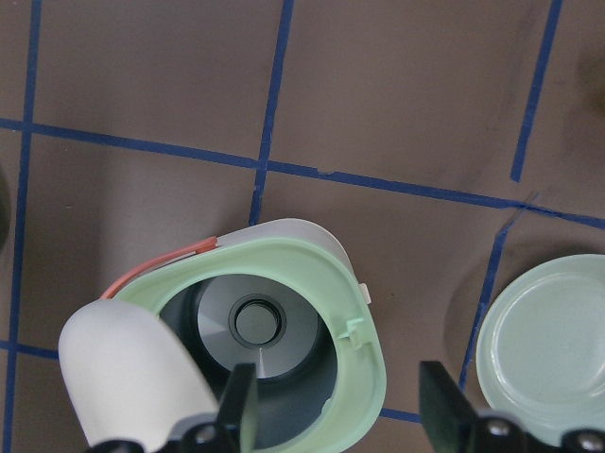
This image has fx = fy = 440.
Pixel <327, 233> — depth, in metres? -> 0.406 m
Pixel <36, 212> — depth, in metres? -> 0.452 m
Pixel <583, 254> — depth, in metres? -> 0.415 m
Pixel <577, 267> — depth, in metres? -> 0.419 m
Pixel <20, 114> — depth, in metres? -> 0.435 m
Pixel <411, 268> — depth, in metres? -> 0.441 m
